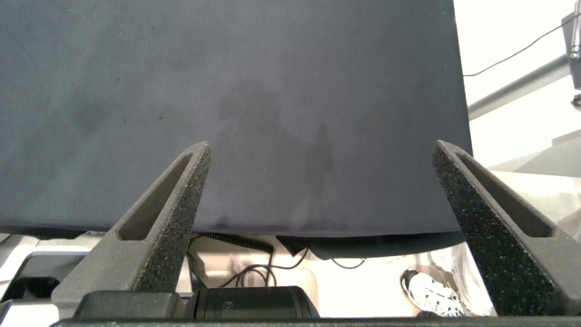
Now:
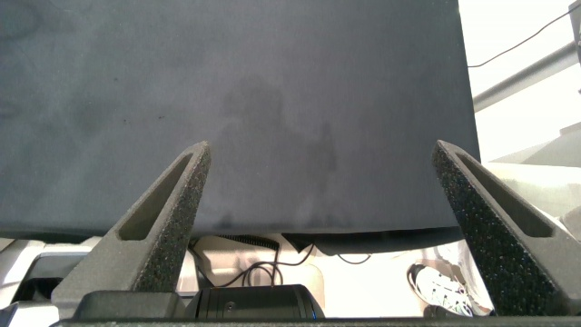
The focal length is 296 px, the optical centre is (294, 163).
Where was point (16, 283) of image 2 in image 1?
[7, 282]
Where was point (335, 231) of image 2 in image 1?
[331, 234]
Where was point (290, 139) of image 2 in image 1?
[288, 142]
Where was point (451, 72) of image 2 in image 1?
[447, 80]
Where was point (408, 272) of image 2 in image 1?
[402, 278]
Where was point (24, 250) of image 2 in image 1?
[15, 248]
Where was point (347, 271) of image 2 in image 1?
[341, 275]
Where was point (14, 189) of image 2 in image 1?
[13, 185]
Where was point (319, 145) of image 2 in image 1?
[316, 149]
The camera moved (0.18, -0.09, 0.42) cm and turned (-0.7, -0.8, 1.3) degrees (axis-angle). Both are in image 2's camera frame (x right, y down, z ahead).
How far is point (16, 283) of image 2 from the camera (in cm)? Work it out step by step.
Match in image 1: (7, 282)
Lens distortion: small
Corrected for the turn = (7, 282) rotated by (0.7, 0.8, -1.3) degrees = (19, 283)
Disparity in x = 19 − 16 = 3 px, too small to triangulate
Depth ≈ 64.4 cm
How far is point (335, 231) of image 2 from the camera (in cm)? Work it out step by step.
Match in image 1: (331, 234)
Lens distortion: small
Corrected for the turn = (331, 234) rotated by (0.7, 0.8, -1.3) degrees = (337, 229)
Disparity in x = 337 − 335 = 2 px, too small to triangulate
Depth ≈ 30.6 cm
